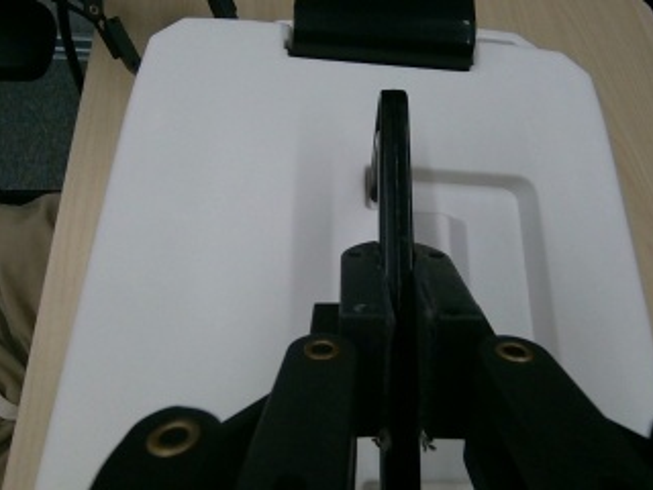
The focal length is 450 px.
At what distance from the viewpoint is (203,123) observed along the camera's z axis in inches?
5.58

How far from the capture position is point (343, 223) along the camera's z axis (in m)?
0.131

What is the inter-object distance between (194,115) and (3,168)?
3.915 ft

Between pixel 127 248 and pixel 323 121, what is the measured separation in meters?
0.072

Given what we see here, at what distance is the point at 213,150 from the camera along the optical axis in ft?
0.452

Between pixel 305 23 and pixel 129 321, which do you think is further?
pixel 305 23

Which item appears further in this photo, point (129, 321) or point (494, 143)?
point (494, 143)

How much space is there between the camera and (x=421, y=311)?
3.09 inches

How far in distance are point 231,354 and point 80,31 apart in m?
1.398

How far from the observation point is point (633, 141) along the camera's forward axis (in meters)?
0.415

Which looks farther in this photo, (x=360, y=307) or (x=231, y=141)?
(x=231, y=141)

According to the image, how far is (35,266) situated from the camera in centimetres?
39.7

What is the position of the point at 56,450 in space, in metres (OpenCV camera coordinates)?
(-0.058, 0.044, 0.097)

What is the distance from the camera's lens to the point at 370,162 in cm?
14.2

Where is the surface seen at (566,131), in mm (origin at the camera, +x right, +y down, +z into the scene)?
(85, -40, 153)

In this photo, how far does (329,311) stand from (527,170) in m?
0.096

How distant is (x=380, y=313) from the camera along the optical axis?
2.95 inches

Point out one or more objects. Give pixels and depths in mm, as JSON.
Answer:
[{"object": "handle", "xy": [390, 154], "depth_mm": 107}, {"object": "lid", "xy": [221, 205], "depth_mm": 129}]
